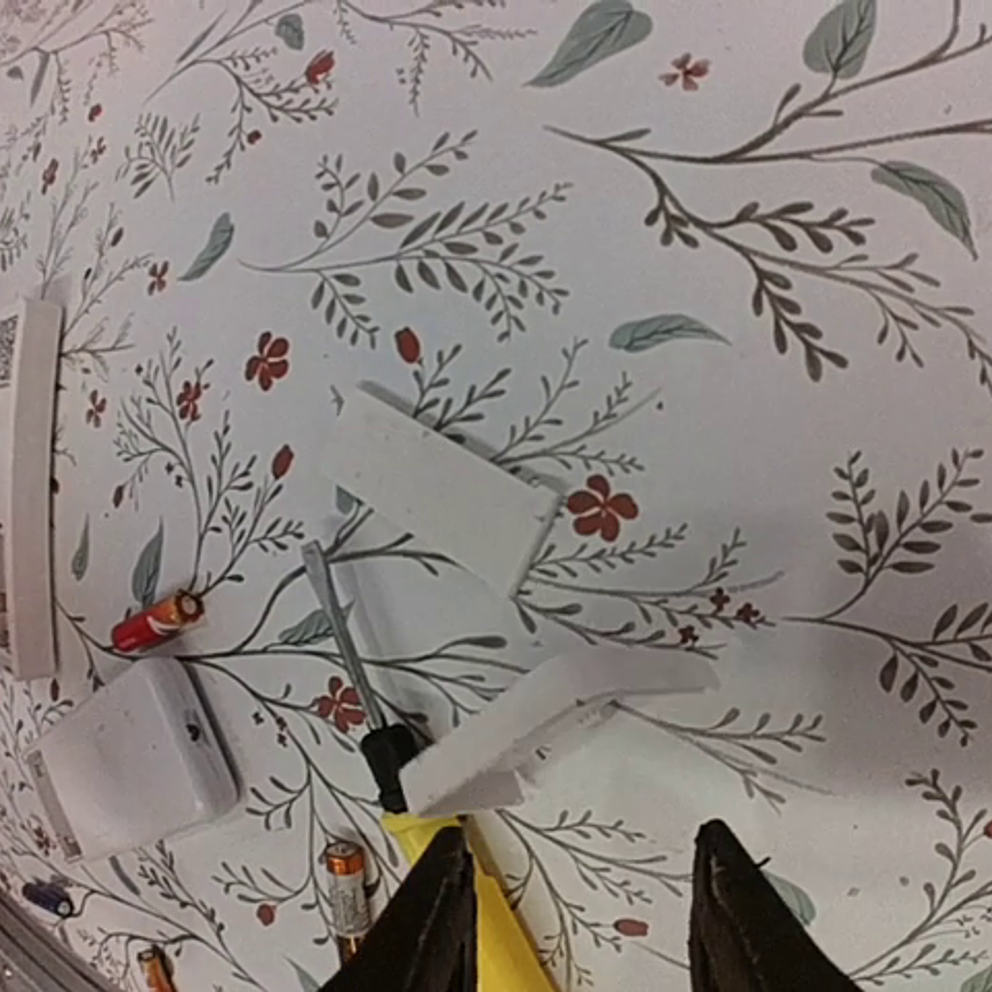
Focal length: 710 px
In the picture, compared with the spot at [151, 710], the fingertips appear lower.
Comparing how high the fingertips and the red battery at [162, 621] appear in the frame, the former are lower.
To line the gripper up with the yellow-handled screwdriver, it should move 2 cm to the left and 7 cm down.
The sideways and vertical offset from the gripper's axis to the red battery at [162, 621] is 12 cm to the left and 3 cm down.
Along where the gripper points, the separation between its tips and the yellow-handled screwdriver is 2 cm.
